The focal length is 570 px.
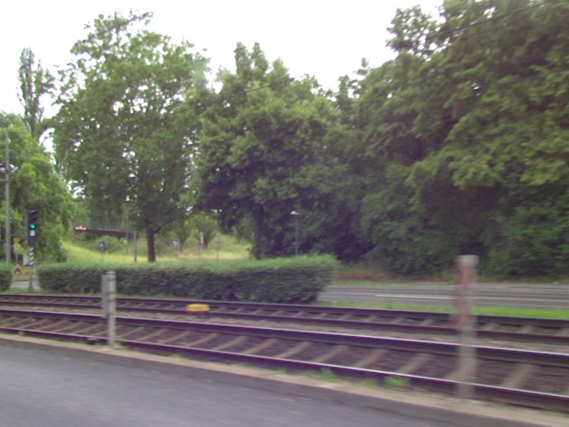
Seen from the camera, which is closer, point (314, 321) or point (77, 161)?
point (314, 321)

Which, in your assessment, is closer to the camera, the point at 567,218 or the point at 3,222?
the point at 567,218

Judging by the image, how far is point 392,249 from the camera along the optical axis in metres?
27.5

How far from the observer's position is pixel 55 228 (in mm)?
59034

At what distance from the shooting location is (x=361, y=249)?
3772 cm

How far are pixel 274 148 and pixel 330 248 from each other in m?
10.7

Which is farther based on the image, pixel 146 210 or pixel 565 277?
pixel 146 210

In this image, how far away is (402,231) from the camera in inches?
1048

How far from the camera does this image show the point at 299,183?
27.5 metres

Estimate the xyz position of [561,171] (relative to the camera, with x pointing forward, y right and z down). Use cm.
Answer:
(2128, 999, -144)

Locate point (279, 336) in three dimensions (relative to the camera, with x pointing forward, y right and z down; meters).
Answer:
(9.28, -0.09, 1.98)

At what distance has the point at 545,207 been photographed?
2223 cm

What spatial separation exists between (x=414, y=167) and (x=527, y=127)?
19.3 feet

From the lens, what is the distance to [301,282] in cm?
1516

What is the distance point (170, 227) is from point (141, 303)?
60.5 ft

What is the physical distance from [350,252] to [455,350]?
30.1m

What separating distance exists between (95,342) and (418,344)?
5.43 metres

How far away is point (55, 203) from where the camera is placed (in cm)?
5621

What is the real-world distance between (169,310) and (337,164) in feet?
55.4

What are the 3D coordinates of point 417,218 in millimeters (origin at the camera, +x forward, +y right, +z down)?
(26903, 6173, 237)

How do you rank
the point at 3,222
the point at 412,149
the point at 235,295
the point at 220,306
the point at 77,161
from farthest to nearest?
the point at 3,222 > the point at 77,161 > the point at 412,149 > the point at 235,295 > the point at 220,306

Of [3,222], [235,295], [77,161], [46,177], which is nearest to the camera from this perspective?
[235,295]

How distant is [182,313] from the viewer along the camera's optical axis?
46.8ft
